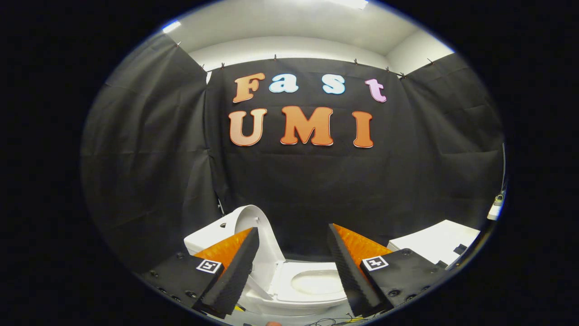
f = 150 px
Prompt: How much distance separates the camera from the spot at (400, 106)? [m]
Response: About 1.036 m

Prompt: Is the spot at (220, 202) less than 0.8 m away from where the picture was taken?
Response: No

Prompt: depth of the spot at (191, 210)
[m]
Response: About 0.979 m

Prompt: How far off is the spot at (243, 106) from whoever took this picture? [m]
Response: About 1.134 m

